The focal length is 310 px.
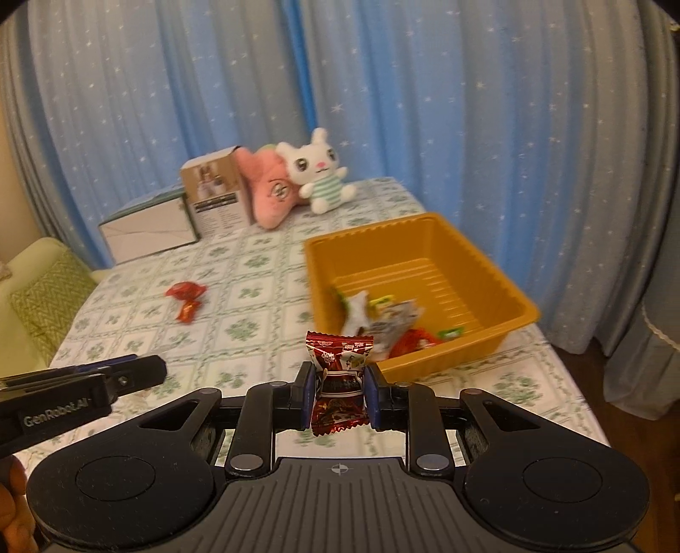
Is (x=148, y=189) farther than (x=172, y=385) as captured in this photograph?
Yes

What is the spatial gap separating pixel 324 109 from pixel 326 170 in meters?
0.248

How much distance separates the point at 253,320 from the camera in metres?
0.447

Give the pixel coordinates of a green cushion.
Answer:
(47, 298)

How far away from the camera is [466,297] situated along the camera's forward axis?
1.286 feet

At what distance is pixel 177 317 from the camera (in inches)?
18.53

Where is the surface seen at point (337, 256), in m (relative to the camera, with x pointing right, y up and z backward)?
(-0.002, 0.058, -0.482)

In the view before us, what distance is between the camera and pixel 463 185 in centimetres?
89.4

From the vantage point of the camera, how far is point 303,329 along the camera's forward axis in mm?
413

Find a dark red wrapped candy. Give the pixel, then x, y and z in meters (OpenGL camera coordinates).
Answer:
(340, 385), at (0.001, -0.039, -0.134)

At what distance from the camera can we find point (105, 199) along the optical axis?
1.090 m

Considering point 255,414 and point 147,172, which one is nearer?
point 255,414

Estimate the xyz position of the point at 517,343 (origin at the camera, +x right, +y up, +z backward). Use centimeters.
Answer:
(20.8, -5.7, -32.6)

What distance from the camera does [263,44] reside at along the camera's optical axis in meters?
0.637

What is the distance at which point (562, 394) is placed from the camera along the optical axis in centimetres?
25.7

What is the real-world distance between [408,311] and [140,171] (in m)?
1.141

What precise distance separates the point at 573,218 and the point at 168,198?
124.2 cm

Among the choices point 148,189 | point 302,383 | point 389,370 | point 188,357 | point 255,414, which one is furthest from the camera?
point 148,189

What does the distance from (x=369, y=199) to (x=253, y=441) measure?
2.390 feet
